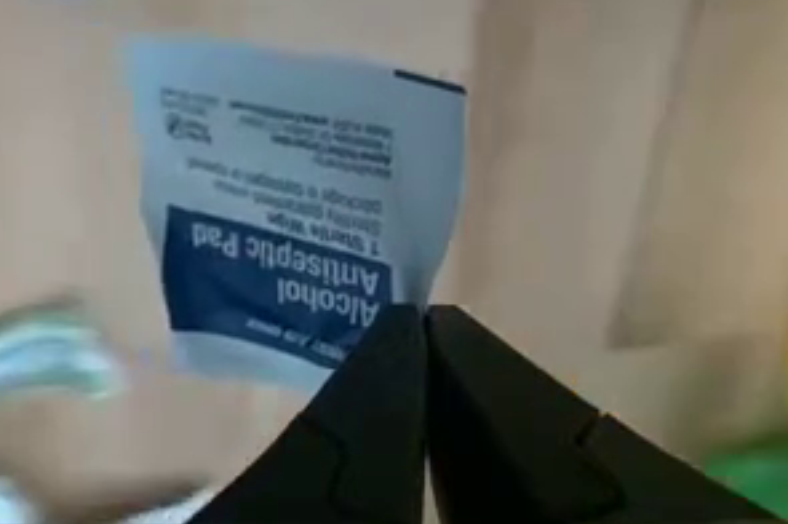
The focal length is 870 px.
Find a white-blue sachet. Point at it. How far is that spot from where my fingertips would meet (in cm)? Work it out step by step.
Where the fingertips would meet: pixel (445, 357), depth ≈ 10.9 cm
White-blue sachet: pixel (297, 209), depth ≈ 10.3 cm
Ahead = object depth - fingertip depth = 10.3 - 10.9 = -0.6 cm
Right of the fingertips ≈ -1.8 cm
Down from the fingertips ≈ -1.8 cm
Straight-line distance = sqrt(ahead^2 + right^2 + down^2) = sqrt((-0.6)^2 + (-1.8)^2 + (-1.8)^2) = 2.6 cm
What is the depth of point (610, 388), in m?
0.22
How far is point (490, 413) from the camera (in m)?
0.08
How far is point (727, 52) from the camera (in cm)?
17.4
